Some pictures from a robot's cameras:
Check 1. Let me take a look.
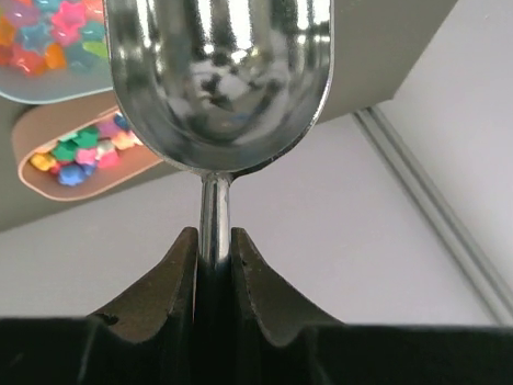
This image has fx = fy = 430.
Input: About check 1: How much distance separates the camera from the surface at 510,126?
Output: The distance between the lens and the surface at 510,126 is 0.487 m.
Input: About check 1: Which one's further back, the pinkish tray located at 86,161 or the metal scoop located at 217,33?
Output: Of the pinkish tray located at 86,161 and the metal scoop located at 217,33, the one with the larger depth is the pinkish tray.
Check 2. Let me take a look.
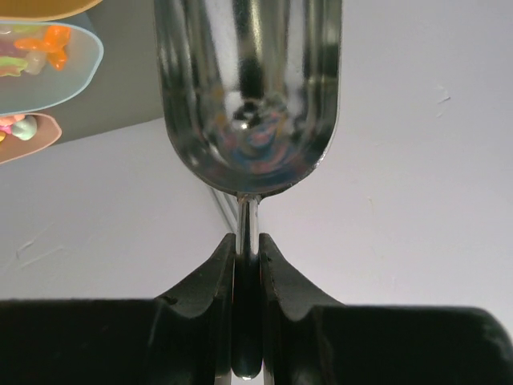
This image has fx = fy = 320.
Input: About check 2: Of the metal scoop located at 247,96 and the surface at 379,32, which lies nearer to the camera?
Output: Of the metal scoop located at 247,96 and the surface at 379,32, nearest the camera position is the metal scoop located at 247,96.
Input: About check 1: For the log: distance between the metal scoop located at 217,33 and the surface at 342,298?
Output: The direct distance between the metal scoop located at 217,33 and the surface at 342,298 works out to 0.498 m.
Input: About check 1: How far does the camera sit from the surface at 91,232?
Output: Measured from the camera, the surface at 91,232 is 0.528 m away.
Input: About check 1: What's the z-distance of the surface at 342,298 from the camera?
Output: The camera sees the surface at 342,298 at a depth of 0.551 m.
